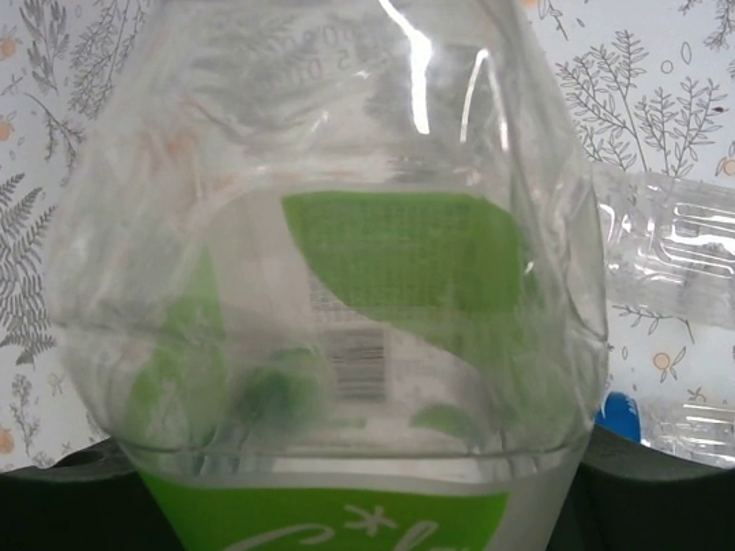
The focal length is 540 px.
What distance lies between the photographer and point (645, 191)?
287 mm

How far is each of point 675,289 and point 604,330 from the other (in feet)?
0.138

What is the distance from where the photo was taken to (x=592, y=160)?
0.959ft

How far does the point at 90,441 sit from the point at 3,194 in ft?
0.615

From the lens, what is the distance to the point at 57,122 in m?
0.371

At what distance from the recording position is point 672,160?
0.930 feet

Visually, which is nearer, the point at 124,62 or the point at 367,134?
the point at 367,134

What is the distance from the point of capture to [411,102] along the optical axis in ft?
1.061

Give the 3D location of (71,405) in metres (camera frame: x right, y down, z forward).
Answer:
(-0.209, 0.092, 0.373)

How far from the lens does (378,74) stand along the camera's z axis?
1.072 ft

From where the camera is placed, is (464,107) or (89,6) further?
(89,6)

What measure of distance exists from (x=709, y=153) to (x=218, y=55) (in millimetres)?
291

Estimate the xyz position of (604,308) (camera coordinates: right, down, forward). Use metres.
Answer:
(0.131, 0.019, 0.293)

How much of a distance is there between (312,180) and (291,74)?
7.4 centimetres

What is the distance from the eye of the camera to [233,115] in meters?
0.340

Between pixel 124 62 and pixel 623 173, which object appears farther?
pixel 124 62

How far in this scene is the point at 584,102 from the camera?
29.3 cm

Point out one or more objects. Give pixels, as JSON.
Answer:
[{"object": "green-labelled bottle", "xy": [348, 307]}]
